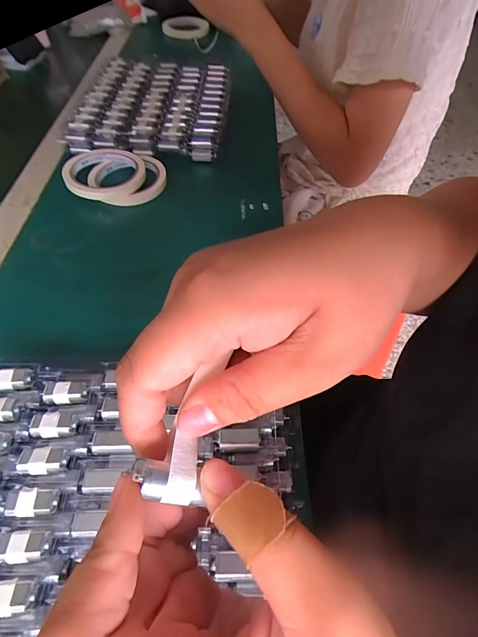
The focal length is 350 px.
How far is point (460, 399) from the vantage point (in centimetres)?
16.0

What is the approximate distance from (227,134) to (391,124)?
0.22m

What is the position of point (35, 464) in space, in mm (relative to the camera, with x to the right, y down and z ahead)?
(-130, 93, 225)

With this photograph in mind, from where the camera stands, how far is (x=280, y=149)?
2.561 ft

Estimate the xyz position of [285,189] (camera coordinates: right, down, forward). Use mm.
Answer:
(86, -239, 657)

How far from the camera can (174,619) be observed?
0.343 feet

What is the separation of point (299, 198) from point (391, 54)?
272 mm

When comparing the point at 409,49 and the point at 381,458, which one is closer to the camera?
the point at 381,458

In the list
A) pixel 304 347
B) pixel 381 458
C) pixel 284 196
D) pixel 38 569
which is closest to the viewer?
pixel 304 347

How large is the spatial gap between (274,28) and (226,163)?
164 mm

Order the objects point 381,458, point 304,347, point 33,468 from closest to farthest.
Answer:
1. point 304,347
2. point 381,458
3. point 33,468

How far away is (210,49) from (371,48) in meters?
0.42

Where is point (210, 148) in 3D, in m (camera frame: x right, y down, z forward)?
(-0.038, -0.230, 0.478)

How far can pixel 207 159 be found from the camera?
1.587 feet

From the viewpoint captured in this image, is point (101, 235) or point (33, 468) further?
point (101, 235)

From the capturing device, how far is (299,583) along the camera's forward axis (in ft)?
0.32

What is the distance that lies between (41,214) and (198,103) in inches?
11.08

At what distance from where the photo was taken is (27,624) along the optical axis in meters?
0.19

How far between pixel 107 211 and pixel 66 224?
50 mm

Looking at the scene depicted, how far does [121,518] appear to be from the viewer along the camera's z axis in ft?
0.33

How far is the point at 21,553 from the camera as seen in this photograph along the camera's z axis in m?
0.20

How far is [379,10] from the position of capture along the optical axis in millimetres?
370

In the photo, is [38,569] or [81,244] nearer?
[38,569]
